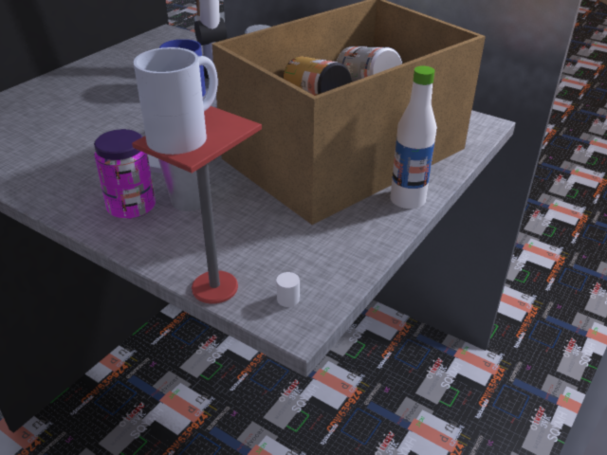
<question>Distance of the can located at column 316, row 74 from the lens?
A. 106.5 cm
B. 46.3 cm
C. 70.2 cm
D. 161.5 cm</question>
<answer>A</answer>
<question>Depth to the mug located at column 174, row 98, please.
A. 9.1 cm
B. 17.7 cm
C. 34.4 cm
D. 66.8 cm</question>
<answer>D</answer>
<question>Given the cylinder located at column 287, row 289 and the surface at column 498, row 60, return the one closer to the camera.
A. the cylinder located at column 287, row 289
B. the surface at column 498, row 60</question>
<answer>A</answer>
<question>Let me check the distance from the jar located at column 123, row 174 to the cylinder located at column 287, row 289.
A. 158.5 cm
B. 55.0 cm
C. 93.4 cm
D. 32.4 cm</question>
<answer>D</answer>
<question>Q: distance between the can located at column 316, row 74 and the mug located at column 174, row 98?
A. 97.0 cm
B. 20.3 cm
C. 44.4 cm
D. 9.3 cm</question>
<answer>C</answer>
<question>From the camera's point of view, which is nearer: the surface at column 292, row 200 or the surface at column 459, row 202?
A. the surface at column 292, row 200
B. the surface at column 459, row 202</question>
<answer>A</answer>
<question>Give the depth of the jar located at column 123, row 174 relative to the camera.
A. 97.0 cm
B. 62.7 cm</question>
<answer>A</answer>
<question>camera to the surface at column 179, row 412 distance pls
A. 105.0 cm
B. 184.3 cm</question>
<answer>B</answer>
